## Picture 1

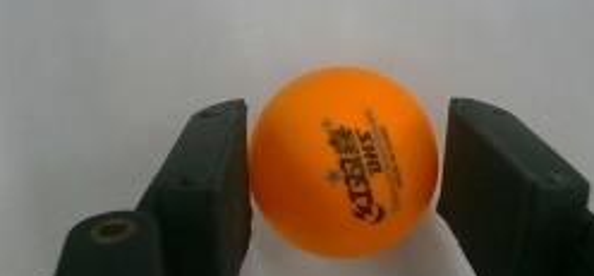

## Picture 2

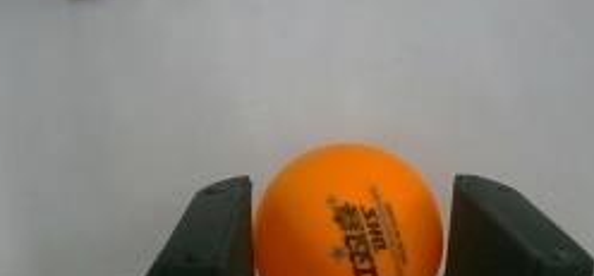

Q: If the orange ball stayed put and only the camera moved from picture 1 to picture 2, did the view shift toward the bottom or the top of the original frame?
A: The top
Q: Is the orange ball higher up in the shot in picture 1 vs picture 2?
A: Yes
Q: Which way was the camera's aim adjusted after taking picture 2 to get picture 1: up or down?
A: Down
